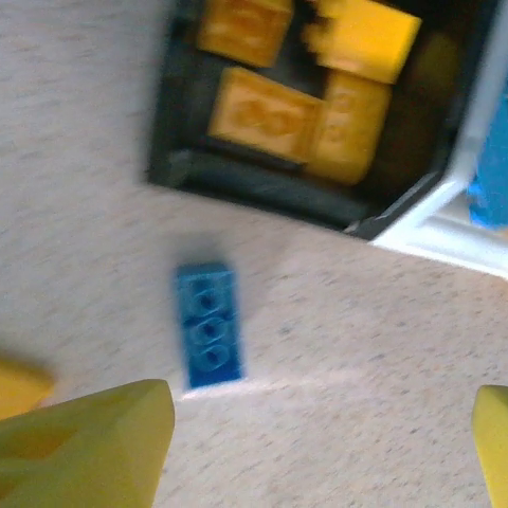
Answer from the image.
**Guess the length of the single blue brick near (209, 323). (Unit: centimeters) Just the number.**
6.7

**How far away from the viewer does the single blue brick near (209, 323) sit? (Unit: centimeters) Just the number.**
21.8

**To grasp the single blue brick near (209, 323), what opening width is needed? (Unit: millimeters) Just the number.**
31

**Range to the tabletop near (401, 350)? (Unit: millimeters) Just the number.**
287

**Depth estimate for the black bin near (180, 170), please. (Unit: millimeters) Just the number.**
176

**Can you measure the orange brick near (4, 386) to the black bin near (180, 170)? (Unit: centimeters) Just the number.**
13.9

